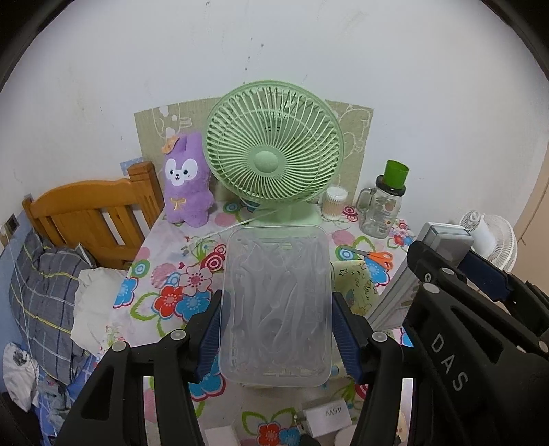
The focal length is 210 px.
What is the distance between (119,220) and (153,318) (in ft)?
1.49

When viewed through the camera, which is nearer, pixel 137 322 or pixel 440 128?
pixel 137 322

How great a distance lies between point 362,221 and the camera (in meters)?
0.48

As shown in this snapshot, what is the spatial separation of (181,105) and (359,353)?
54.0 centimetres

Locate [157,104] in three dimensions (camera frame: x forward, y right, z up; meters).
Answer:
(0.369, -0.288, 0.328)

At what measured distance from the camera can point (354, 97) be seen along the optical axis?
37.9 cm

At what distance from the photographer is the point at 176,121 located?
1.342 ft

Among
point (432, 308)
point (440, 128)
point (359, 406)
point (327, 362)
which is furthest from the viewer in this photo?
point (440, 128)

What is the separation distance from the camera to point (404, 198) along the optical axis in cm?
56.8

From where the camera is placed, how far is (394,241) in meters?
0.47

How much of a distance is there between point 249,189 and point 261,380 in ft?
0.93

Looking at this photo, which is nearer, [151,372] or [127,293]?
[151,372]

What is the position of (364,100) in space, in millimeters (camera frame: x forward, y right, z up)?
(381, 202, 323)

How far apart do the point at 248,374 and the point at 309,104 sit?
0.28 m

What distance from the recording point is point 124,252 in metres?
0.67

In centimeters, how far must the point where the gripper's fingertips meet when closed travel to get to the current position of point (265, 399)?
21.7

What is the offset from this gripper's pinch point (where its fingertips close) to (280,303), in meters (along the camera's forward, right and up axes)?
(-0.024, 0.002, 0.002)

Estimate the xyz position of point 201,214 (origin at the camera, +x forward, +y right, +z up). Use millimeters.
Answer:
(478, -180, 60)

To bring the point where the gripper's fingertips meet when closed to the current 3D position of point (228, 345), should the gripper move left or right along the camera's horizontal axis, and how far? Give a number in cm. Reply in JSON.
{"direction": "left", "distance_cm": 2.6}

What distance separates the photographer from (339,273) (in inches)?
12.06

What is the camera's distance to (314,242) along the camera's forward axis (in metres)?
0.12

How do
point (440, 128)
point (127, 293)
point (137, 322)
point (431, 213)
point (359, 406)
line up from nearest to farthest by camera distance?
point (359, 406) → point (137, 322) → point (127, 293) → point (440, 128) → point (431, 213)

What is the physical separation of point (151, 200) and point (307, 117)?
1.583ft

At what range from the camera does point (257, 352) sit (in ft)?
0.33

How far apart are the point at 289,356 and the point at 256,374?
0.067ft

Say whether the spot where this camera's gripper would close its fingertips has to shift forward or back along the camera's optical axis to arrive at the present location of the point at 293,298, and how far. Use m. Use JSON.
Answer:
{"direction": "back", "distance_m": 0.023}

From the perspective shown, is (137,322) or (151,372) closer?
(151,372)
